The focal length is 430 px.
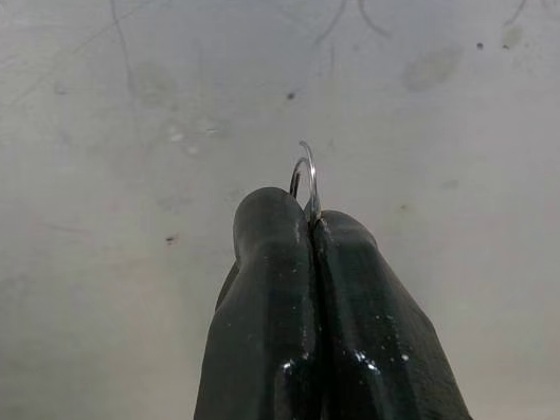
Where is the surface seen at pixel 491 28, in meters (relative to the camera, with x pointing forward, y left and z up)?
(0.511, -0.251, 0.217)

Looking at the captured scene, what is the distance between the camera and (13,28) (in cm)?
44.6

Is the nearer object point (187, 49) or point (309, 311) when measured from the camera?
point (309, 311)

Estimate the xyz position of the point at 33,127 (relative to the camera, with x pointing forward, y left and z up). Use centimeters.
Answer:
(49.2, 28.3, 9.5)

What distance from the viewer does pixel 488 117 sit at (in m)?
0.563

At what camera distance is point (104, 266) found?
58.0 cm

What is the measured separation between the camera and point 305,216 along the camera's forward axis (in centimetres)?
9.1

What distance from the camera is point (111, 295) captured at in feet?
1.970

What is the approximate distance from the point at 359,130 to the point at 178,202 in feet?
0.809

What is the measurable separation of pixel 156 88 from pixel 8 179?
0.210m

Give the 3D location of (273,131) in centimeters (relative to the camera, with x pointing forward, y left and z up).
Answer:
(53.1, 0.8, 9.7)

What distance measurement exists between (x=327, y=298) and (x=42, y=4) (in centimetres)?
50.3

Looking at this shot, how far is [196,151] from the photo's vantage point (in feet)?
1.738

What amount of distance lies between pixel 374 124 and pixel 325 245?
49.5 cm

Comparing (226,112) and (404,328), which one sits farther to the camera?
(226,112)

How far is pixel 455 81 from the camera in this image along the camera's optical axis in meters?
0.536

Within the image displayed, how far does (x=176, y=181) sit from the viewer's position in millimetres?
543

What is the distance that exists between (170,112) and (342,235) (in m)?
0.466

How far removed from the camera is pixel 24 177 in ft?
1.692

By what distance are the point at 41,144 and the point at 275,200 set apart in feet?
1.639

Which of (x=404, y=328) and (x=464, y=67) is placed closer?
(x=404, y=328)
